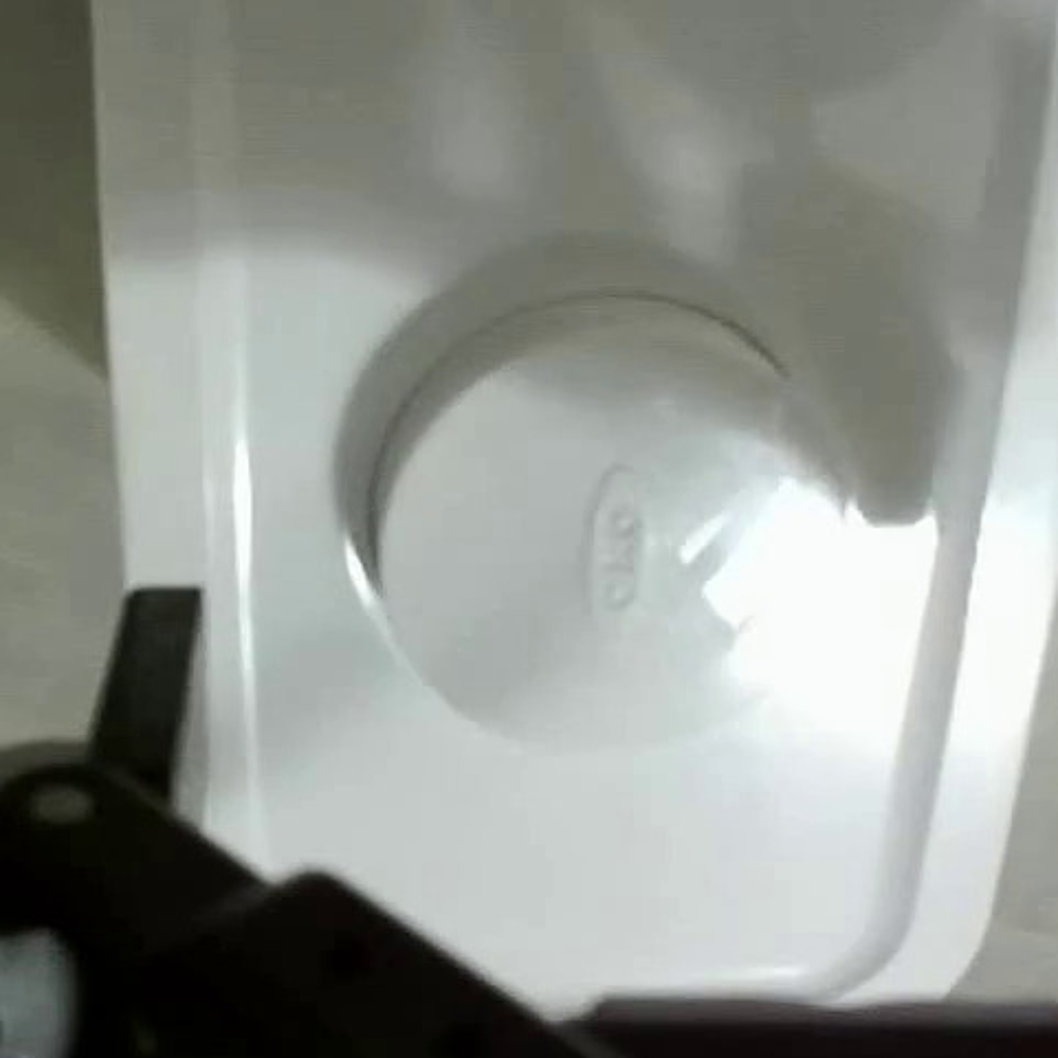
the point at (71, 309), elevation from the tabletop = 0.0 centimetres
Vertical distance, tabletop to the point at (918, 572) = 16.4 centimetres
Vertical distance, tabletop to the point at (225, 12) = 16.0 centimetres
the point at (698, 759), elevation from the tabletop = 16.6 centimetres
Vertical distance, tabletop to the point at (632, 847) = 16.7 centimetres
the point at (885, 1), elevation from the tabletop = 16.1 centimetres
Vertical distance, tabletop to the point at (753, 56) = 16.1 centimetres
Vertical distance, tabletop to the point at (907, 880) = 16.5 centimetres
